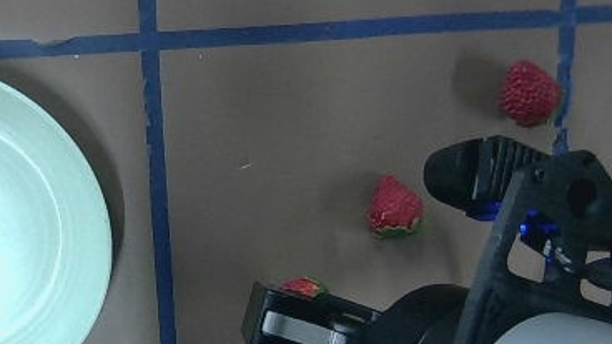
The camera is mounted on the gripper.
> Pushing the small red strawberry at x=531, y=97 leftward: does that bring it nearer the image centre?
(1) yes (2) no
1
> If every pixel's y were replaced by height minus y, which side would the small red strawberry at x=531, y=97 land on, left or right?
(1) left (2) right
2
